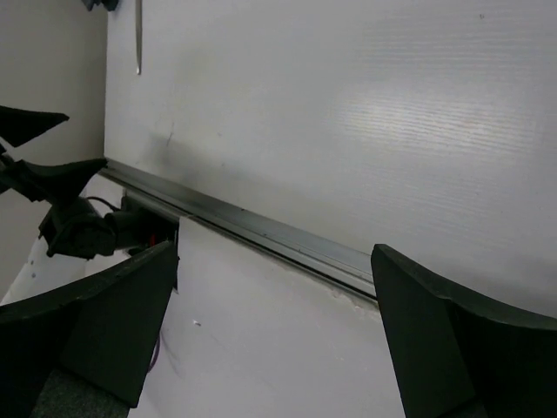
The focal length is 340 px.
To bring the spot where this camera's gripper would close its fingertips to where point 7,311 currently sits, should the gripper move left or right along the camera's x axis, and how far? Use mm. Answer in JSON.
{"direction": "left", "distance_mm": 55}

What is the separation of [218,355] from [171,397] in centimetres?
18.3

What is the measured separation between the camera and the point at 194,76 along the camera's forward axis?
18.30 inches

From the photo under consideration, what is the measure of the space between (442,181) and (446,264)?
63 millimetres

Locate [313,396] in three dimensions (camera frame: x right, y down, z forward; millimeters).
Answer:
(29, 199, 356)

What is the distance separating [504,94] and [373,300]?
0.623 feet

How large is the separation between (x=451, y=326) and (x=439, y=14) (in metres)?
0.250

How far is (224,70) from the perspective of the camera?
1.375ft

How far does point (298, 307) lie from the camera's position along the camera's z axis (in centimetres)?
36.0

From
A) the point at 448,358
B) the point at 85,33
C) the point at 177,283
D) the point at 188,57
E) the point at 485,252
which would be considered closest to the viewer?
the point at 448,358

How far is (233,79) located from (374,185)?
22.5cm

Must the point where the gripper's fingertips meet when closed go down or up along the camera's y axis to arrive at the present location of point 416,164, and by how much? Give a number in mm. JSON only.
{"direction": "up", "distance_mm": 52}

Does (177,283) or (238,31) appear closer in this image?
(238,31)

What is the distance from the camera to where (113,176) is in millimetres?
683

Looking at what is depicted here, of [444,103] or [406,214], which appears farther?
[406,214]

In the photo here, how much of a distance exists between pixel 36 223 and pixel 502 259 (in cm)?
83.1

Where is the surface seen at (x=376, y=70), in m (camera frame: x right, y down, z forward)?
(0.076, -0.114, 0.286)

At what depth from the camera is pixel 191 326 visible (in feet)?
1.680

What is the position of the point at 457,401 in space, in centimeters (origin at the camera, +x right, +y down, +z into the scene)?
(3.8, 4.4, 7.6)

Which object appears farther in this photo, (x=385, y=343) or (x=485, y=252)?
(x=385, y=343)

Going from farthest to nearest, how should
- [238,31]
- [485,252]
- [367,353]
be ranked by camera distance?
[238,31]
[367,353]
[485,252]

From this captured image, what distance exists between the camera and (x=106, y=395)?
0.304 feet

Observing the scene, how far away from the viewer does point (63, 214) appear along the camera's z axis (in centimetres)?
44.0

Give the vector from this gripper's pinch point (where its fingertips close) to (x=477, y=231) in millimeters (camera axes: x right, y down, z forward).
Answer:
(141, -2, 91)

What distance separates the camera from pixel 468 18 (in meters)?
0.234

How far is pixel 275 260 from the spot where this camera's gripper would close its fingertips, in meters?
0.235

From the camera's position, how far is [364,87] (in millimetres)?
294
